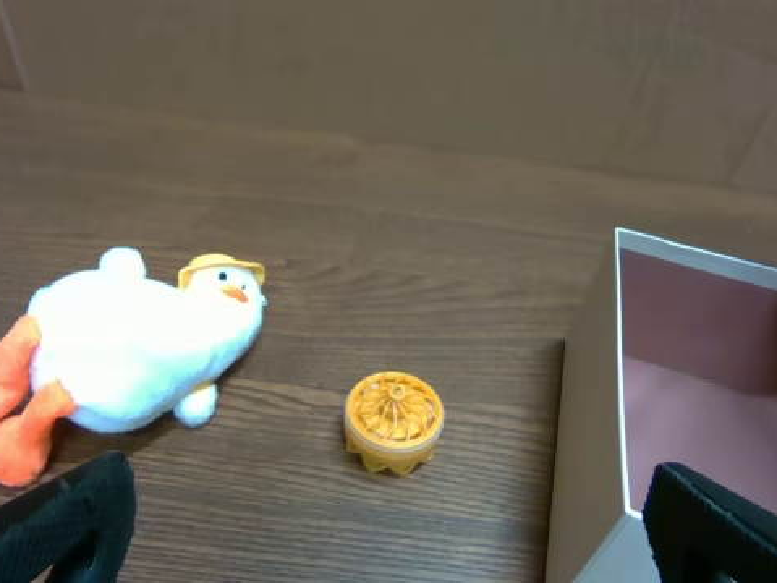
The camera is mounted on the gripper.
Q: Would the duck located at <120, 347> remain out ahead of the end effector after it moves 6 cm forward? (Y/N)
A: Y
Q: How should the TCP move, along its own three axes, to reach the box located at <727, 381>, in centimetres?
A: right: 22.4 cm, then down: 13.4 cm, then forward: 21.8 cm
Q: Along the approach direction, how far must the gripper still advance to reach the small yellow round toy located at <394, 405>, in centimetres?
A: 15.1 cm
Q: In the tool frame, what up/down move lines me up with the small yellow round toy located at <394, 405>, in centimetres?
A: down: 10.2 cm
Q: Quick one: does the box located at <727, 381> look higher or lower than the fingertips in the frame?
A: higher
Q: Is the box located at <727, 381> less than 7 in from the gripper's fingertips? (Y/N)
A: N
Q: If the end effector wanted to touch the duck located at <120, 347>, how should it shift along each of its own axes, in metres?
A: left: 0.122 m, then down: 0.053 m, then forward: 0.129 m
